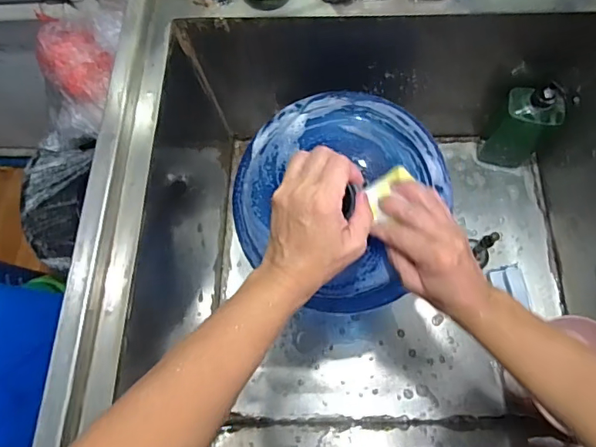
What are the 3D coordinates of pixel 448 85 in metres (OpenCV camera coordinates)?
(0.295, -0.271, 0.878)

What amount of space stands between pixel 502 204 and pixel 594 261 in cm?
19.0

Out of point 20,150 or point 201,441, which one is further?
point 20,150

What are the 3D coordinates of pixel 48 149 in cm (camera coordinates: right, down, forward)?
(-47.7, -14.9, 93.6)

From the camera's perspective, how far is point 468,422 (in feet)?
2.606

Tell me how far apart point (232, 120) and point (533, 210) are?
1.976 ft

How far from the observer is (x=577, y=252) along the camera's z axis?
87.3 centimetres

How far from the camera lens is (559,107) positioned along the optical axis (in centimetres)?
70.7

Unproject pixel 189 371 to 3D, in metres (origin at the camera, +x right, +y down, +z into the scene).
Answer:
(-0.074, 0.100, 0.358)

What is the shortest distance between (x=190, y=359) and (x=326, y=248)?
128 mm

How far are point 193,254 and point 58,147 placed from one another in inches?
13.35

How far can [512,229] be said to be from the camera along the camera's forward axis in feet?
2.849

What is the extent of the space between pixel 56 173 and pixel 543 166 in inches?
36.88

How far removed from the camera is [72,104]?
0.859 meters

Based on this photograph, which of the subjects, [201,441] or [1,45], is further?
[1,45]

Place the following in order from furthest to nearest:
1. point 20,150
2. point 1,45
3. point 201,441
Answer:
point 20,150, point 1,45, point 201,441

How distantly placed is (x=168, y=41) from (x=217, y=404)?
1.447ft

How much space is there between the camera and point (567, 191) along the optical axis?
0.859 metres

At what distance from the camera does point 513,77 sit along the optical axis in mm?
730

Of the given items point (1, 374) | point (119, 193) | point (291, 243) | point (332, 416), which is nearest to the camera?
point (291, 243)

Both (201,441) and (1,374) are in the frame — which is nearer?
(201,441)

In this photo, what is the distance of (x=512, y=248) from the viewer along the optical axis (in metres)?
0.860

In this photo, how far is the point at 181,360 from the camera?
36.2 cm
